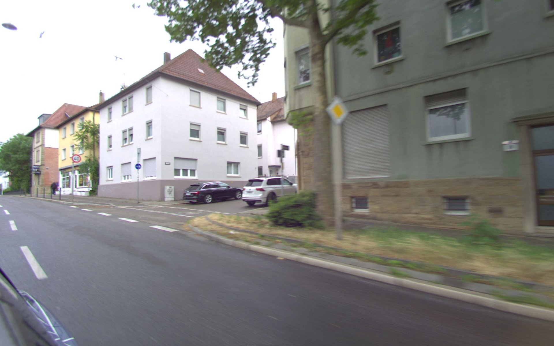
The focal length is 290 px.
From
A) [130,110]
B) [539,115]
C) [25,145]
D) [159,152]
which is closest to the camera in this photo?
[539,115]

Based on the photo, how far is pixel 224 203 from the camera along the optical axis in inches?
794

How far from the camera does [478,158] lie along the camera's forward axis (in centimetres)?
887

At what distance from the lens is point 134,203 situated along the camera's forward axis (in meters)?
20.8

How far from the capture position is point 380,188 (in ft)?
35.3

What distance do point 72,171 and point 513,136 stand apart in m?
42.0

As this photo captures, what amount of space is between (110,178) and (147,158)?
26.8 feet

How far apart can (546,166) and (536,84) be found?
2252 millimetres

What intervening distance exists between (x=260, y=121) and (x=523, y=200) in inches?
1185

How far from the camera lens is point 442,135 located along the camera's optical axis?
9.92m

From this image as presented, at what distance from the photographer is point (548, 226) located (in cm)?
800

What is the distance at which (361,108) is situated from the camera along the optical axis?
449 inches

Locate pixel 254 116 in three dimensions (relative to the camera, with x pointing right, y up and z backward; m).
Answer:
(-1.89, 5.58, -29.69)

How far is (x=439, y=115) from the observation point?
10055 mm

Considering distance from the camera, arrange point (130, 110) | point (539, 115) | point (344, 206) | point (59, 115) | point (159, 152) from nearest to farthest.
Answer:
point (344, 206) → point (539, 115) → point (159, 152) → point (130, 110) → point (59, 115)

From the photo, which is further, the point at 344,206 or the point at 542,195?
the point at 542,195

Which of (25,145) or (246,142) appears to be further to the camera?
(25,145)

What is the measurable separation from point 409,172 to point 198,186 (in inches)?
547

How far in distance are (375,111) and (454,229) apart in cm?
487

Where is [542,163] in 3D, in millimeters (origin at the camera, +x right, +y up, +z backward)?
(7666, 231, -8190)

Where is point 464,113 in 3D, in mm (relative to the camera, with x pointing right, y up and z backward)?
(6355, 1873, -9530)

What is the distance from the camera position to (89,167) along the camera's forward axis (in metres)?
30.0

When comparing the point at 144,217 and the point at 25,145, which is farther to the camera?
the point at 25,145
